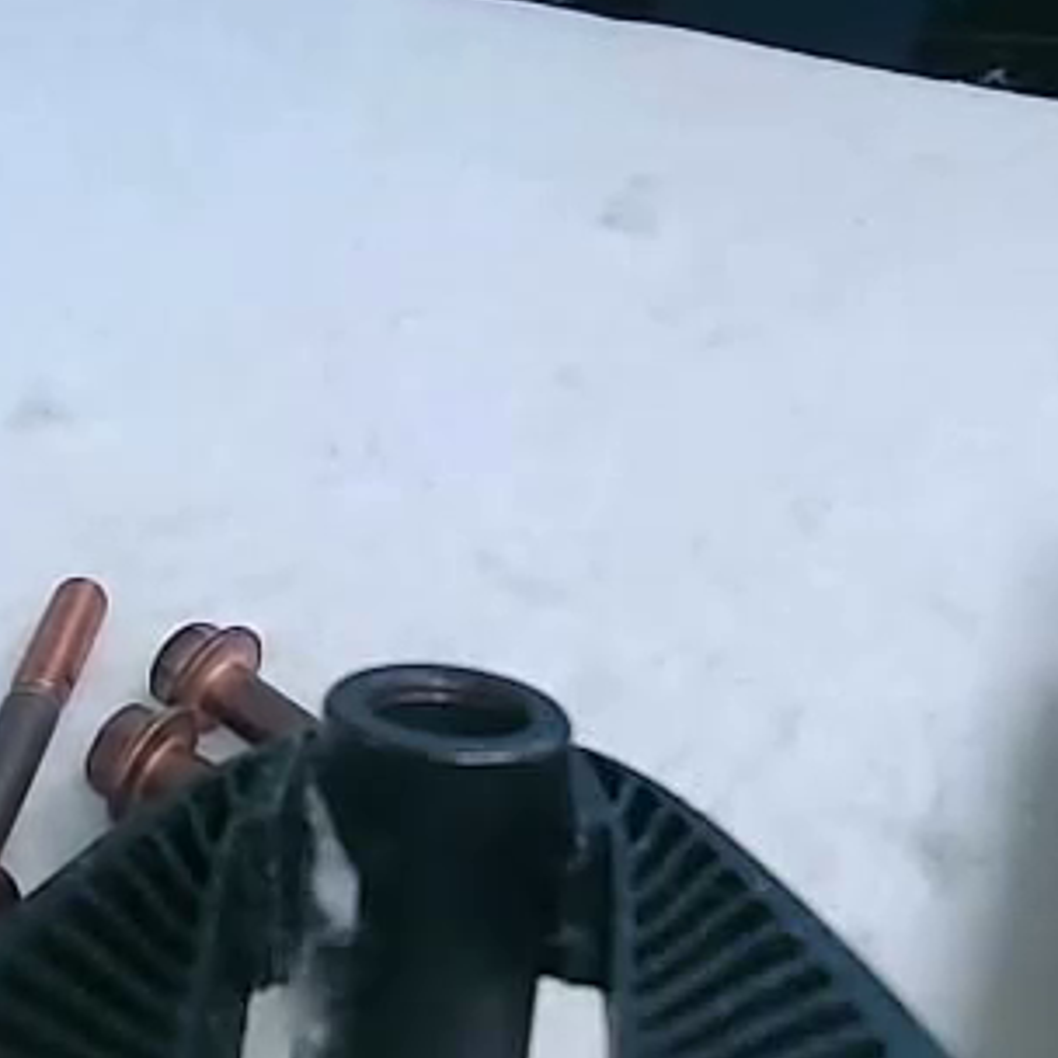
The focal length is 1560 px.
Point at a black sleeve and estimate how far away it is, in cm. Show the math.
Pixel: (440, 917)
Edges: (314, 921), (557, 939)
Span in the image = sqrt((557 - 314)^2 + (939 - 921)^2) = 244 px
True span ≈ 2.0 cm
Distance = focal length * true span / span in the image = 1560 * 2.0 / 244 = 12.8 cm
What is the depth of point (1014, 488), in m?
0.305
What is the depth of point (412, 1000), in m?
0.127
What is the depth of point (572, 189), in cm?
38.7
